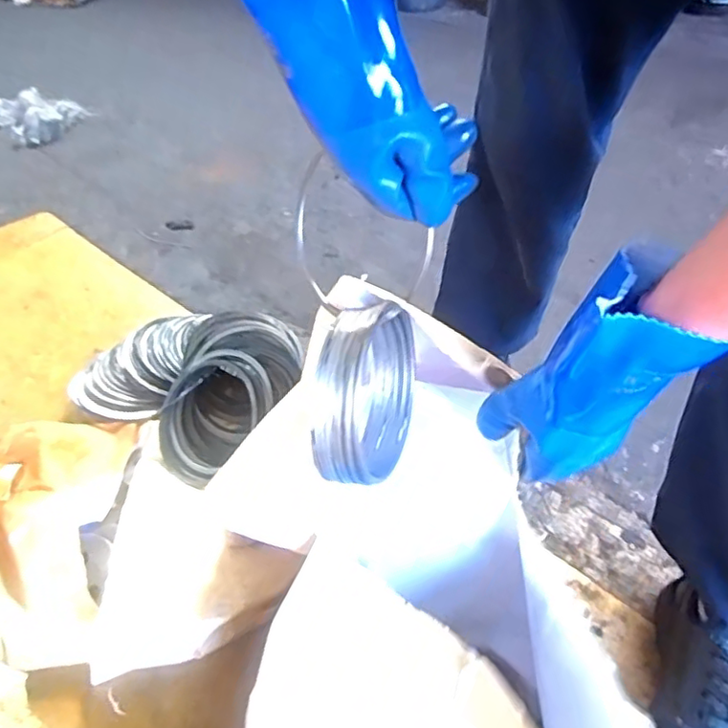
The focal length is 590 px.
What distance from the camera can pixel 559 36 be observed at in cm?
51.4

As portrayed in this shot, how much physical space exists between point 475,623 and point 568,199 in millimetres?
449

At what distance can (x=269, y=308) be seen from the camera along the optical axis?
111.4 cm

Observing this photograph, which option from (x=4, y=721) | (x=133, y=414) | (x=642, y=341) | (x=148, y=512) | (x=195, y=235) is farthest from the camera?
(x=195, y=235)

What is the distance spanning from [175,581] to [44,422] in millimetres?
412

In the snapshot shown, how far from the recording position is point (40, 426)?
892 mm

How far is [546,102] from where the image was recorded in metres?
0.562

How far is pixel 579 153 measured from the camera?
1.967 ft

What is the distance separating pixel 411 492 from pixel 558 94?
40.9 cm

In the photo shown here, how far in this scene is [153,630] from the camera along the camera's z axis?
0.601 meters

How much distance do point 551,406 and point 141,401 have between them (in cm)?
67.5

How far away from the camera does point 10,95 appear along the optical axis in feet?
7.017

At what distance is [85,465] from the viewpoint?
2.714ft

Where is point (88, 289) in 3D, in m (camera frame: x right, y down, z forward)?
(-0.572, -0.155, 1.199)

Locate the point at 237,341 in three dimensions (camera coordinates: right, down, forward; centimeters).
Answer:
(-18.1, -3.3, 83.8)

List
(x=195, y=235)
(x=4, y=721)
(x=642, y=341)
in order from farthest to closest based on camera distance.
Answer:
(x=195, y=235) → (x=4, y=721) → (x=642, y=341)

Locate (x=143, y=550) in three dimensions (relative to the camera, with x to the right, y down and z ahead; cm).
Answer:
(-25.4, 21.5, 67.8)

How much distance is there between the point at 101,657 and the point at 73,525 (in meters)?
0.192

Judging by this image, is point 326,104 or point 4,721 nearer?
point 326,104

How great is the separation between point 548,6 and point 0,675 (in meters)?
0.828

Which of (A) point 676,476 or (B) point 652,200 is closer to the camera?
(A) point 676,476

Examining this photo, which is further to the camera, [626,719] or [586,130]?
[586,130]

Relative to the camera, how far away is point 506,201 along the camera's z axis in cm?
64.3
